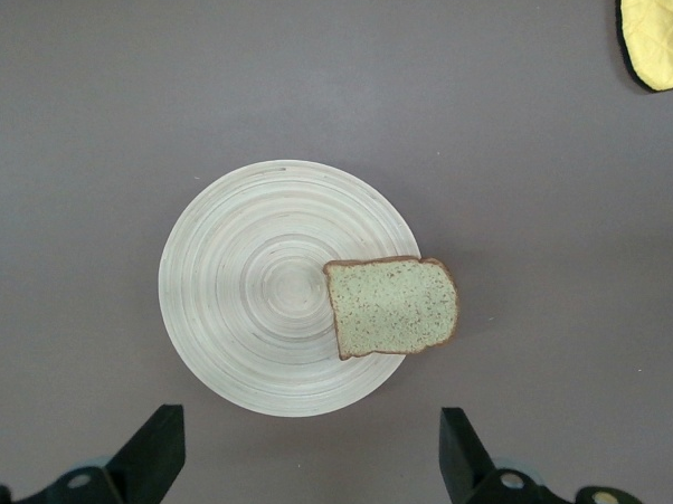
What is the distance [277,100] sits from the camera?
0.49 m

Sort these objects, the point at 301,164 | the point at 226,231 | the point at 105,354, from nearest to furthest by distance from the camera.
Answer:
the point at 301,164 → the point at 226,231 → the point at 105,354

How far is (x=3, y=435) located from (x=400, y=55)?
670 millimetres

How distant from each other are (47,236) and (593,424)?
717 mm

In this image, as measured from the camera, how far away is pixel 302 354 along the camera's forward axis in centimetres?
52.8

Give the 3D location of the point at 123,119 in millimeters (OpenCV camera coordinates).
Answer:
(-240, -150, 487)

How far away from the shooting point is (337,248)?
50.5 cm

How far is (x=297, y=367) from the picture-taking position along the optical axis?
0.53 meters

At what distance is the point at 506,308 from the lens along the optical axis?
0.53 metres

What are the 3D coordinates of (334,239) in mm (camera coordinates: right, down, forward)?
(-2, -14, 502)

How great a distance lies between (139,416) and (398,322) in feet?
1.15

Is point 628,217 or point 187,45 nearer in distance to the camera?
point 187,45

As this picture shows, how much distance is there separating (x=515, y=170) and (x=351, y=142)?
0.19 metres

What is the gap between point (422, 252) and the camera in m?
0.52

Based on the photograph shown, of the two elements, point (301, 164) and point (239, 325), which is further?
point (239, 325)

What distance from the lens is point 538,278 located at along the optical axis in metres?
0.52

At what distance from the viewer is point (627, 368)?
0.54m

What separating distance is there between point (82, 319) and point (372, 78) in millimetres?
448

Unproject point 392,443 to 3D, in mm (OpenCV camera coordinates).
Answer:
(73, 248, 559)

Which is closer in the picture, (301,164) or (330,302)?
(301,164)

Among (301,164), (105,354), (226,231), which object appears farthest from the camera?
(105,354)

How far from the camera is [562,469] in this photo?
1.860ft

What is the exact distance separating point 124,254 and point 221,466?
298mm
